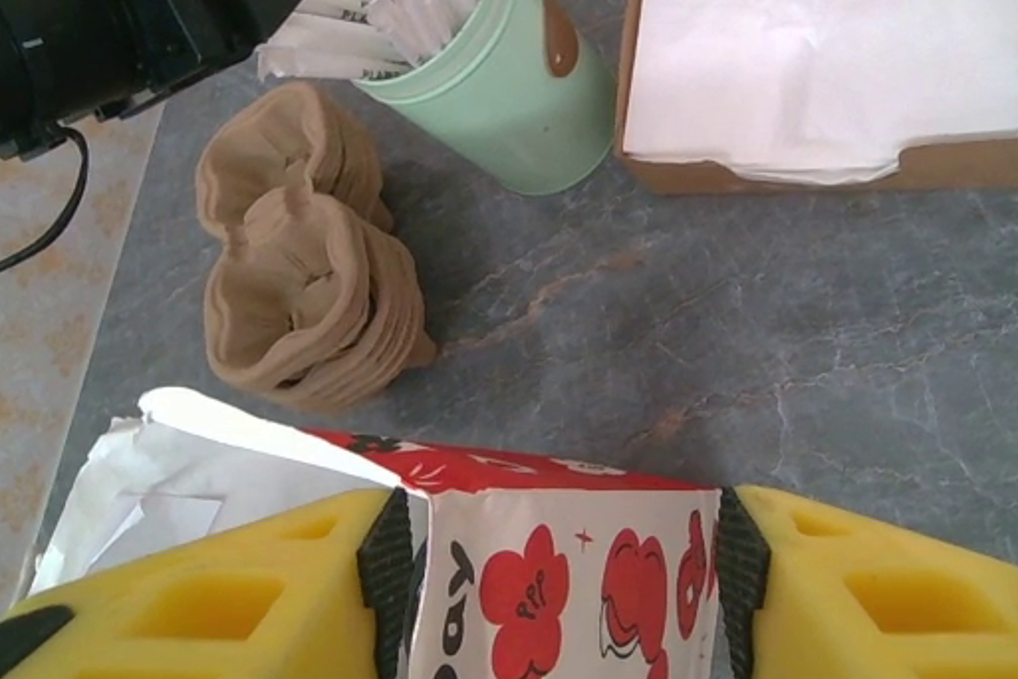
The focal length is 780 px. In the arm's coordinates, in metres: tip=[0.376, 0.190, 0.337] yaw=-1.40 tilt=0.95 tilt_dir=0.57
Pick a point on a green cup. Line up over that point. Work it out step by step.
Green cup: at (491, 98)
Spot straight below the gripper: (895, 542)
Offset right in the picture ≈ -0.150 m
Offset up in the picture ≈ 0.217 m
Picture right, in the arm's axes = (cos(yaw), sin(yaw)) = (cos(-1.40), sin(-1.40)) = (0.170, -0.985)
Picture up, in the arm's axes = (-sin(yaw), cos(yaw)) = (0.985, 0.170)
Move = offset right · picture right + offset up · picture up = -0.150 · (0.170, -0.985) + 0.217 · (0.985, 0.170) = (0.188, 0.185) m
New position = tip + move = (0.376, 0.190) + (0.188, 0.185) = (0.564, 0.375) m
Distance to move = √(0.188² + 0.185²) = 0.264 m
Lined up before moving (within 0.02 m)? 0.264 ≥ 0.02, so no
